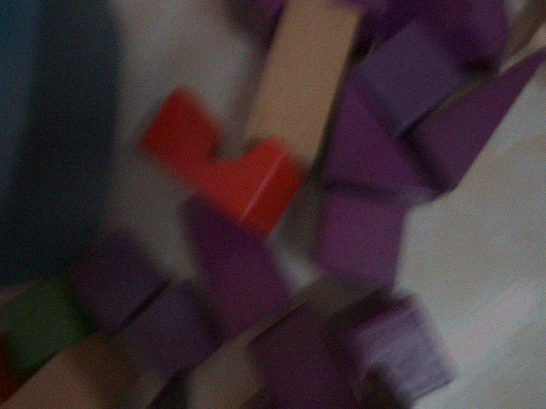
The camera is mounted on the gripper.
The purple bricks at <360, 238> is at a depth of 0.106 m.
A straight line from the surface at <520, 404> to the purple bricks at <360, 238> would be 0.099 m long.
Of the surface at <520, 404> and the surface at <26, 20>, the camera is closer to the surface at <26, 20>.
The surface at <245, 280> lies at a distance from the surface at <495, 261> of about 0.108 m.
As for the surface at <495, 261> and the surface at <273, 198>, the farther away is the surface at <495, 261>.
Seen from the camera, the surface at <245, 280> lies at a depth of 0.117 m.
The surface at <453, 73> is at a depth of 0.110 m.
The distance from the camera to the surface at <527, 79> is 0.107 m.
